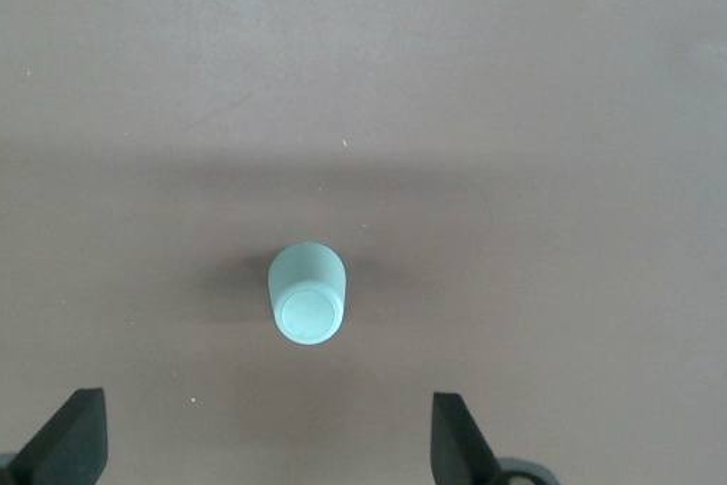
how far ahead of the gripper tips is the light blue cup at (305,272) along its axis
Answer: about 0.297 m
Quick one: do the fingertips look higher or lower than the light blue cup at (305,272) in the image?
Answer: lower
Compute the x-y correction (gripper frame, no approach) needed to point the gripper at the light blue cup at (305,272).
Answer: right 0.009 m / down 0.032 m
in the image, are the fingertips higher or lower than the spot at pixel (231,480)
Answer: higher
